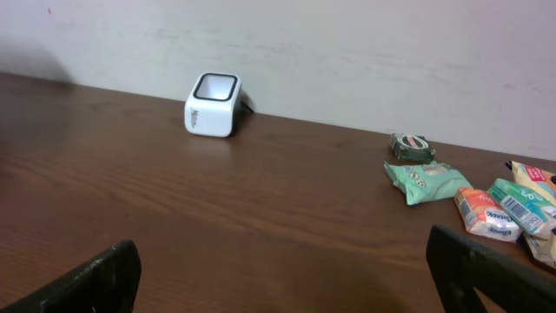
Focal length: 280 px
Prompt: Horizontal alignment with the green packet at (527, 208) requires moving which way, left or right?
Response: Right, no doubt.

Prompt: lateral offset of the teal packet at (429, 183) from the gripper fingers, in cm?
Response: Should be 21.4 cm to the right.

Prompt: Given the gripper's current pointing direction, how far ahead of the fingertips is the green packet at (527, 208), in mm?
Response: Approx. 202 mm.

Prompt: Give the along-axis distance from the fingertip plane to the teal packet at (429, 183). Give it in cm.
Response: About 27.0 cm.

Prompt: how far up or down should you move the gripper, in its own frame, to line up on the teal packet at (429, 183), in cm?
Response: The gripper should go 12.7 cm down.

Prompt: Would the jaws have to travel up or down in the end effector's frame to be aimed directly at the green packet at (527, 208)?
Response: Move the gripper down.

